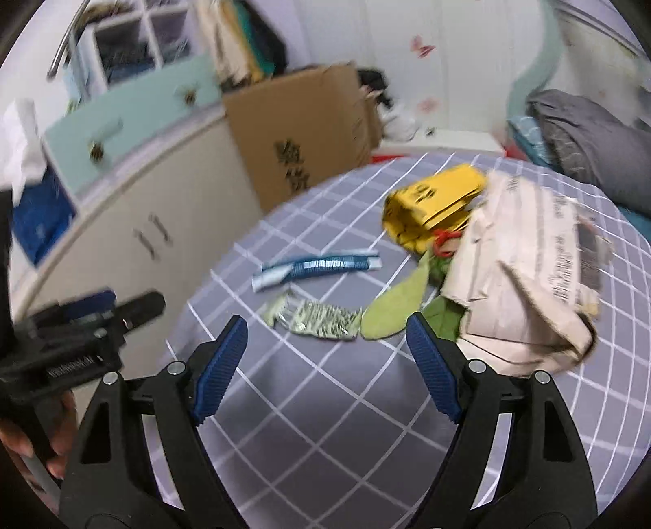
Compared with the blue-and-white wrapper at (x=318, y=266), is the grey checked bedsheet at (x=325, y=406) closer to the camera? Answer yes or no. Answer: yes
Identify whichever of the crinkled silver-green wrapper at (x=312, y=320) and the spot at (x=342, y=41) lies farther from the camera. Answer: the spot at (x=342, y=41)
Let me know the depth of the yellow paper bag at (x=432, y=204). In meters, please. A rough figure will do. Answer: 0.17 m
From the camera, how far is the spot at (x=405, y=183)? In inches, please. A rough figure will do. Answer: 11 in
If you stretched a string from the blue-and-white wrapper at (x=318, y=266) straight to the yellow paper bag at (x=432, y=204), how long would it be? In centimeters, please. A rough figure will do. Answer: 10 cm
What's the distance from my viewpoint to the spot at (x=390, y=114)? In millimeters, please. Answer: 1077 mm
